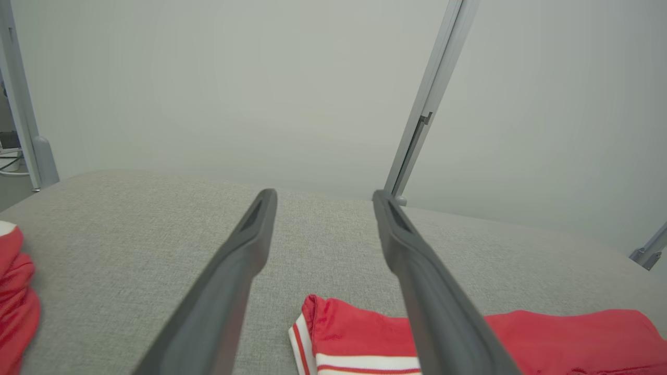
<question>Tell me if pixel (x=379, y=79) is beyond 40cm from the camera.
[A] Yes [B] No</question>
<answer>A</answer>
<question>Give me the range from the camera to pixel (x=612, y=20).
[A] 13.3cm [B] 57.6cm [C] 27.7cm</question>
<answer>B</answer>
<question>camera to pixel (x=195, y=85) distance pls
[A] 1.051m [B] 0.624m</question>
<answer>B</answer>
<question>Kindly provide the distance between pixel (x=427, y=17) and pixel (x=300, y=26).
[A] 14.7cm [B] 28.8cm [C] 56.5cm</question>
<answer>B</answer>
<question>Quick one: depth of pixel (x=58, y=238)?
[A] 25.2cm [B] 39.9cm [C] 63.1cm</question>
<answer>A</answer>
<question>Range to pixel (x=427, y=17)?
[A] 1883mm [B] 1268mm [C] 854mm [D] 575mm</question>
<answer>D</answer>
